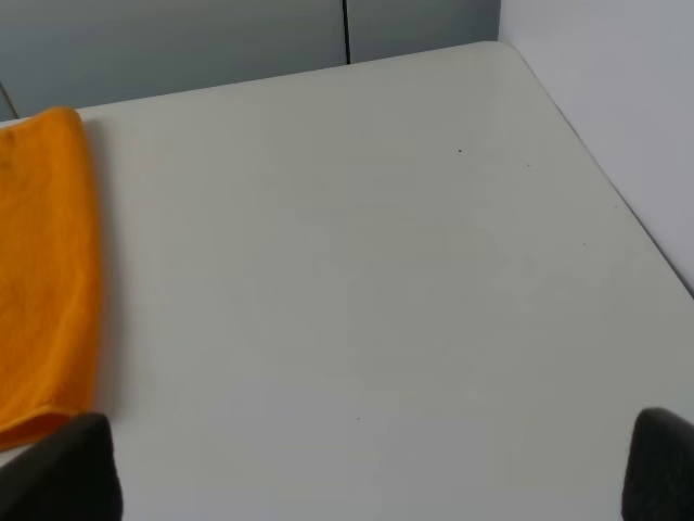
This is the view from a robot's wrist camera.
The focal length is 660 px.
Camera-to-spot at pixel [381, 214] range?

522 millimetres

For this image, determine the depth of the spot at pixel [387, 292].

468 millimetres

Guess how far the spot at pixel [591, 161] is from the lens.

555 millimetres

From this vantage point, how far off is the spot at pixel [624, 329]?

441 millimetres

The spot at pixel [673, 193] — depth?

469 millimetres

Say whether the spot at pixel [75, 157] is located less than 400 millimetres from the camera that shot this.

nope

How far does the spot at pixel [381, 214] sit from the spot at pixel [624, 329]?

195 millimetres

